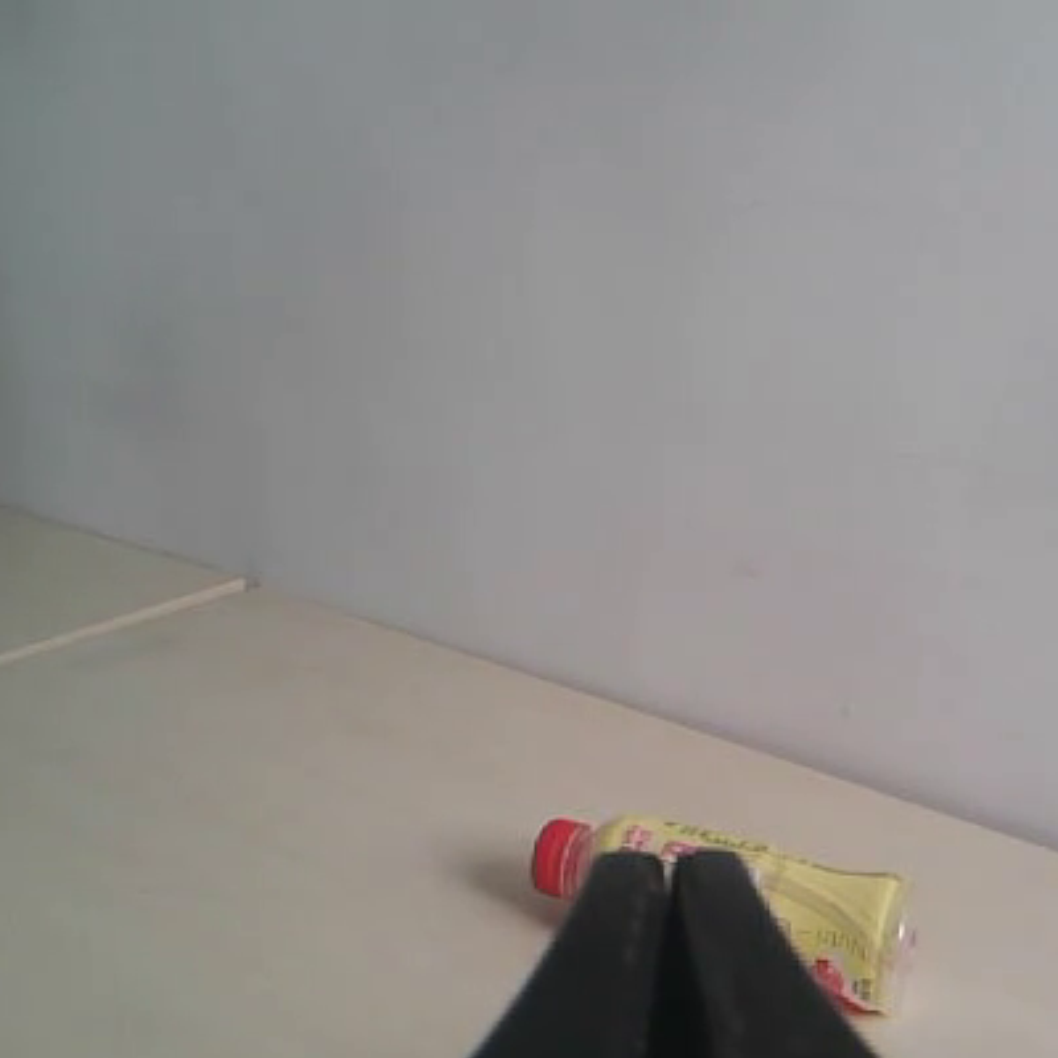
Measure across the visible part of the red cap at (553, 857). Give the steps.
True span ≈ 3.8 cm
Opposite edges: (542, 889), (566, 822)
Span in the image = √((566 − 542)² + (889 − 822)²) = 71 px
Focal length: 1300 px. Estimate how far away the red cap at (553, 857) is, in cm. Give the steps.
Depth = focal length × true span / span in the image = 1300 × 3.8 / 71 = 69.6 cm
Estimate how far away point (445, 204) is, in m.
0.932
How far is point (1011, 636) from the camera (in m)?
0.803
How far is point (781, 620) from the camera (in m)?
0.891
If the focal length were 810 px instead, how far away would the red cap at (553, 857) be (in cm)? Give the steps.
Depth = focal length × true span / span in the image = 810 × 3.8 / 71 = 43.4 cm
